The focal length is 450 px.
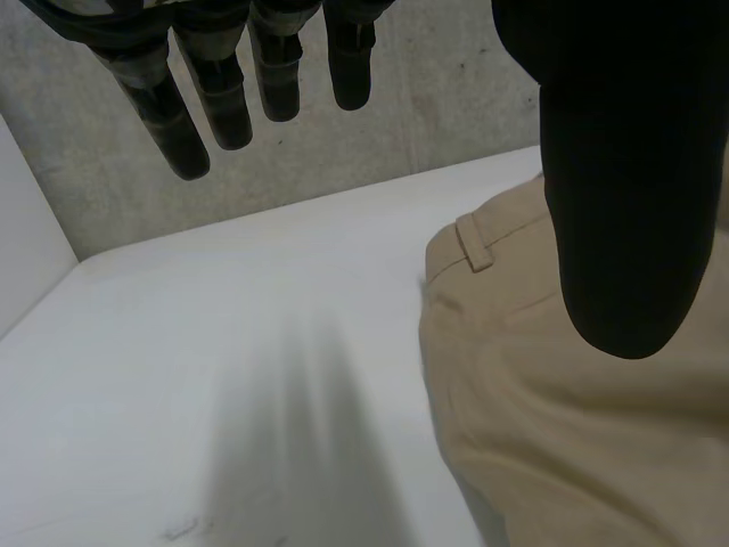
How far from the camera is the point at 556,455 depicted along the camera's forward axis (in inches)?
7.87

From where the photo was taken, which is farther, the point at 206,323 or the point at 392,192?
the point at 392,192

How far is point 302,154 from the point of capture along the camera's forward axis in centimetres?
71.3

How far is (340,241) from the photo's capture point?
53.7cm

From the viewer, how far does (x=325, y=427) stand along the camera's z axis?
0.856 ft

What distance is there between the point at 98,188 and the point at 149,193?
73 millimetres

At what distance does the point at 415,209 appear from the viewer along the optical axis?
58.7 centimetres

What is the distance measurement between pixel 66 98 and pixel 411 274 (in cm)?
56.2

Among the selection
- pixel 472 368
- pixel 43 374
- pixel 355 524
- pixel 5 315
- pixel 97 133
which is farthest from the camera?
pixel 97 133

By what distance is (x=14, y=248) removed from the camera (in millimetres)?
549

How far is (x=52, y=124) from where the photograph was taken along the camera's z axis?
2.071ft

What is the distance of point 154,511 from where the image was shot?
23.1 centimetres

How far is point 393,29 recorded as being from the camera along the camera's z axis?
26.18 inches

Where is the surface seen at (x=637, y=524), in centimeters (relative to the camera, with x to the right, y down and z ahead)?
(10.7, 9.8, 17.4)

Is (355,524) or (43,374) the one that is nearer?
(355,524)

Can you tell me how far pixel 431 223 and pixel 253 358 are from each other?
0.904ft

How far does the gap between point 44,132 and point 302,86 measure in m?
0.375

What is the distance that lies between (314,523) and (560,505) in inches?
4.30

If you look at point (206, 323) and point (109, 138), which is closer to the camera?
point (206, 323)

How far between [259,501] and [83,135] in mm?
636

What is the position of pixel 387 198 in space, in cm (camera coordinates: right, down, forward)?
(3.3, -11.5, 65.7)

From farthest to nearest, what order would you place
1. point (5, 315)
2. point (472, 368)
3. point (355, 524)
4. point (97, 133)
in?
point (97, 133), point (5, 315), point (472, 368), point (355, 524)

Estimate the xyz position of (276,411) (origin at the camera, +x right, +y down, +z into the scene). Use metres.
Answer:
(-0.056, 0.085, 0.282)
